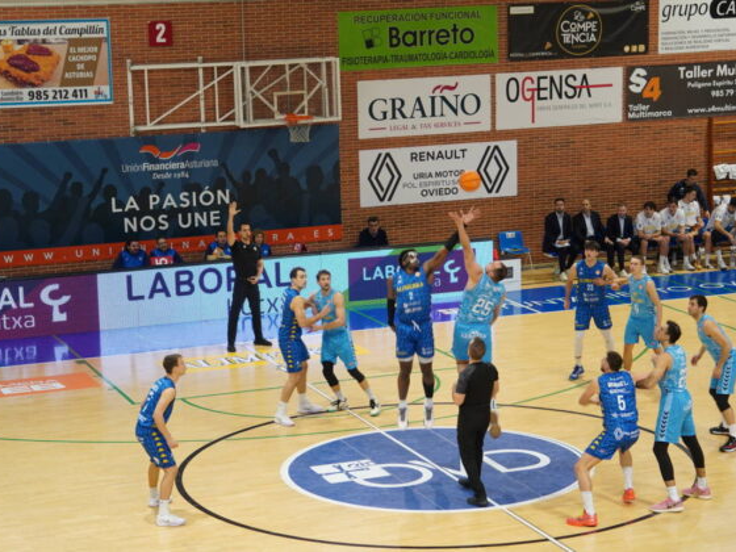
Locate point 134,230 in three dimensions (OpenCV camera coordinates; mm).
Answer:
(-4678, -909, 25041)

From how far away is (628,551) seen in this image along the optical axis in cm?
1221

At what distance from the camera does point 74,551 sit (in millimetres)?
12547

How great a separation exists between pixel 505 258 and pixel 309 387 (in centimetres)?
973

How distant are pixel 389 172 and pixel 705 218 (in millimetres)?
7193

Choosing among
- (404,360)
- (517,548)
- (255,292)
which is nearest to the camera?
(517,548)

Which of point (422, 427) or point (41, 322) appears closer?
point (422, 427)

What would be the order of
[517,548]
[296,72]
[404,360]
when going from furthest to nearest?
[296,72], [404,360], [517,548]

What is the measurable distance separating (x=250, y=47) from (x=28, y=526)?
46.3ft

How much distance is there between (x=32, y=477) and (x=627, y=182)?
686 inches

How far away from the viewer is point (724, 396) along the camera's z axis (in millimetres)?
15009

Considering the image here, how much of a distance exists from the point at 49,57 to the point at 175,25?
253 cm

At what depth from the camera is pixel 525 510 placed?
13304 millimetres

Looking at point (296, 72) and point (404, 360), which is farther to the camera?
point (296, 72)

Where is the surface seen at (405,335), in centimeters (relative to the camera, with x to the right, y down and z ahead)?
(47, 75, 1556)

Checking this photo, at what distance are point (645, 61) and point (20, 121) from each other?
1374 cm

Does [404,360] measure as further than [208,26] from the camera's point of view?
No

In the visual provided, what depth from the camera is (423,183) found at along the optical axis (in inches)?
1062

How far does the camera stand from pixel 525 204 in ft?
91.3

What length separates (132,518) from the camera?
13.4 meters

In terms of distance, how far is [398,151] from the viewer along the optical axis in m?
26.7

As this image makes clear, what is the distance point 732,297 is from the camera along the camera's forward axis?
24.3 m

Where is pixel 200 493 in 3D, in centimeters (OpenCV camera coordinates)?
(-189, 246, 1410)
